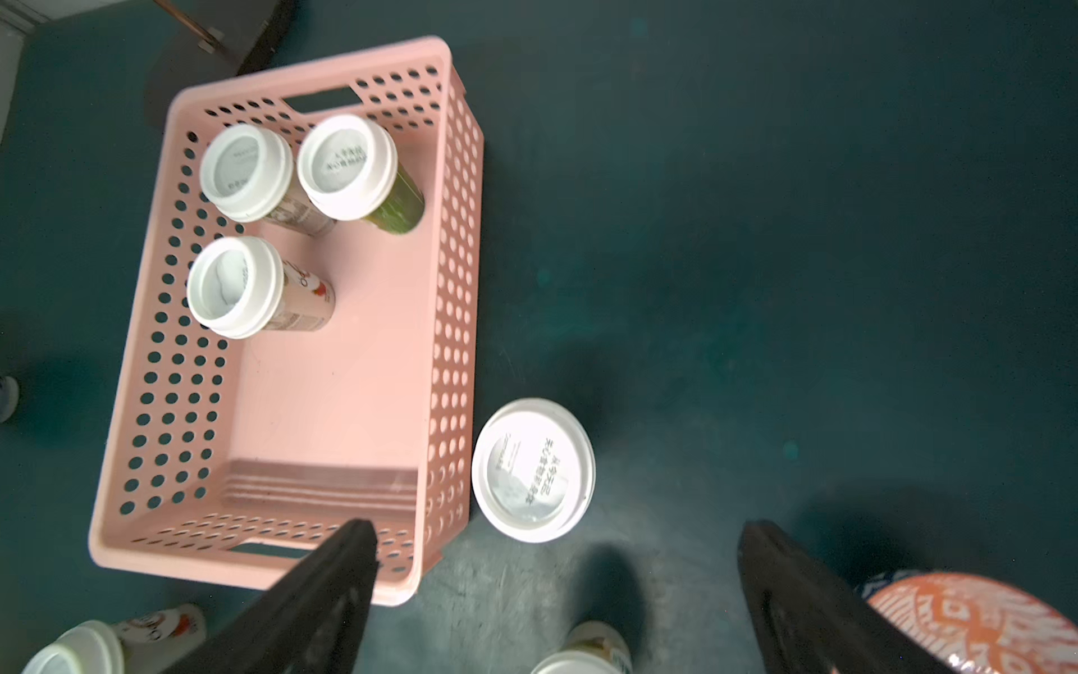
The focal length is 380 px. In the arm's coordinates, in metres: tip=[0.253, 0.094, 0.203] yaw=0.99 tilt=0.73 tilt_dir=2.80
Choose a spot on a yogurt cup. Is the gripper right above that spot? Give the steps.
Yogurt cup: pixel (533, 461)
Going straight down, the gripper lands at: (606, 470)
Offset right in the picture: about -0.035 m
Offset up in the picture: about 0.011 m
Picture right, in the arm's axes = (cos(yaw), sin(yaw)) = (cos(0.99), sin(0.99)) = (0.549, 0.836)
Picture up, in the arm's axes = (-sin(yaw), cos(yaw)) = (-0.836, 0.549)
Move = offset right * picture right + offset up * picture up = -0.035 * (0.549, 0.836) + 0.011 * (-0.836, 0.549) = (-0.028, -0.023) m
New position = tip + move = (0.253, 0.094) + (-0.028, -0.023) = (0.225, 0.071) m
Distance to move = sqrt((-0.028)^2 + (-0.023)^2) = 0.036 m
Lined up (within 0.02 m)? 0.036 >= 0.02, so no
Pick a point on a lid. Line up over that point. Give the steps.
Lid: pixel (346, 164)
Going straight down, the gripper lands at: (606, 470)
Offset right in the picture: about -0.183 m
Offset up in the picture: about 0.209 m
Picture right, in the arm's axes = (cos(yaw), sin(yaw)) = (cos(0.99), sin(0.99)) = (0.549, 0.836)
Picture up, in the arm's axes = (-sin(yaw), cos(yaw)) = (-0.836, 0.549)
Move = offset right * picture right + offset up * picture up = -0.183 * (0.549, 0.836) + 0.209 * (-0.836, 0.549) = (-0.275, -0.038) m
New position = tip + move = (0.253, 0.094) + (-0.275, -0.038) = (-0.022, 0.056) m
Distance to move = sqrt((-0.275)^2 + (-0.038)^2) = 0.278 m
Lined up before the move (within 0.02 m)? 0.278 >= 0.02, so no
